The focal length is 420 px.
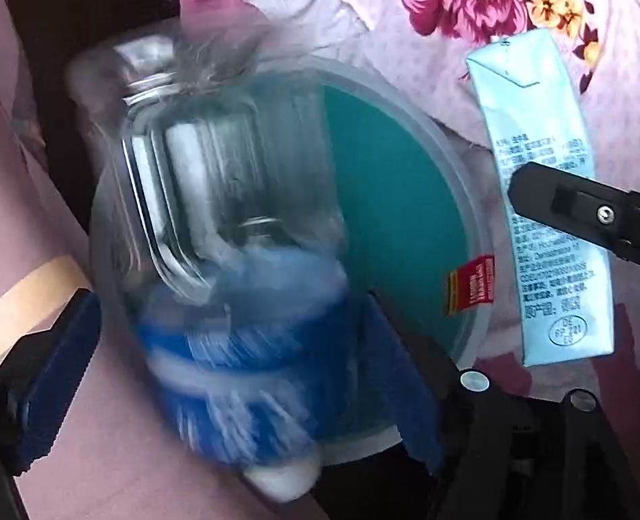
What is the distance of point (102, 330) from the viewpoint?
12.4 cm

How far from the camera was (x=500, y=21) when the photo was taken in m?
0.24

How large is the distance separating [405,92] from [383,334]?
0.26m

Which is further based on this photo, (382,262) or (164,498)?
(382,262)

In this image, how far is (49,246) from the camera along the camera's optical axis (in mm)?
121

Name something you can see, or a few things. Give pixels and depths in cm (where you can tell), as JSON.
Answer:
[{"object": "round bin", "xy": [475, 226], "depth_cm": 25.6}, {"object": "milk carton", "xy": [562, 279], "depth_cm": 13.2}, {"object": "clear plastic bottle", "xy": [216, 182]}]

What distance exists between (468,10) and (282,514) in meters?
0.32

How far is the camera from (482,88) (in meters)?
0.14

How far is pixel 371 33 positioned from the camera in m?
0.30

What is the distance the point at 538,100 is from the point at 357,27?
0.25 meters

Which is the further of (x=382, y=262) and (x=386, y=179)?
(x=382, y=262)

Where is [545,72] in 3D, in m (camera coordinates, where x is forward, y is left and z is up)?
(0.127, -0.087, 0.062)

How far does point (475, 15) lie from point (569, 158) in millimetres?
189

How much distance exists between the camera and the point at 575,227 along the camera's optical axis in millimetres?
121

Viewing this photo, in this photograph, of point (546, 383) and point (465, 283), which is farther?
point (546, 383)

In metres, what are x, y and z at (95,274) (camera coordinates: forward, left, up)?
(0.167, 0.099, -0.009)

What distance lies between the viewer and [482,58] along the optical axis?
0.14 meters

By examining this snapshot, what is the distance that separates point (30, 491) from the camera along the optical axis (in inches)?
3.84
